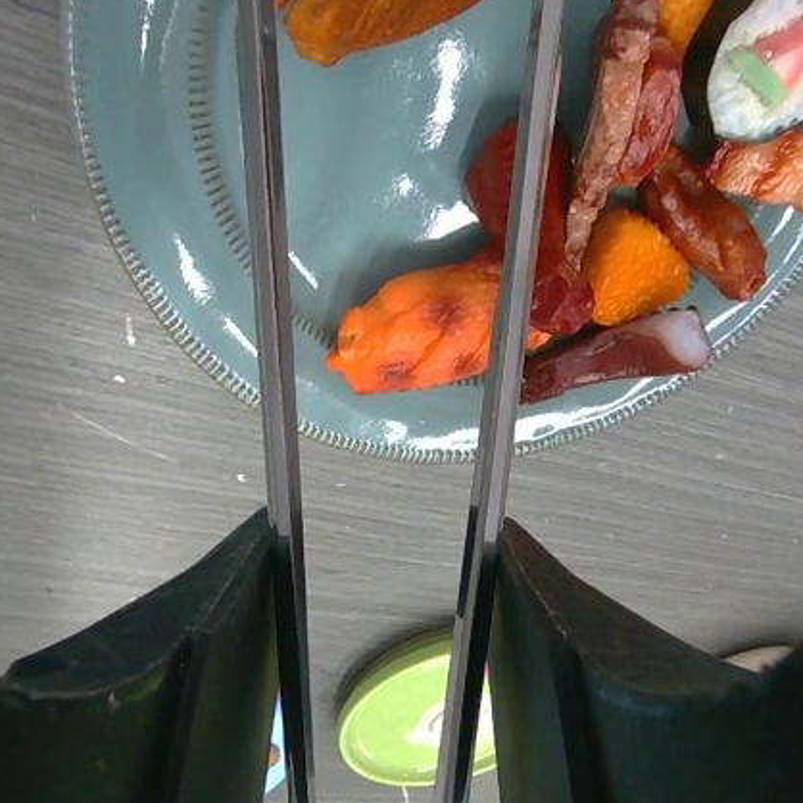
how far is the teal plate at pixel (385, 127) away from the gripper tips
(Unit: millimeters)
Something like 107mm.
What's the fingertip-to-target distance if the target is the green lid at pixel (394, 709)? (Unit: millimeters)
That's about 232mm.
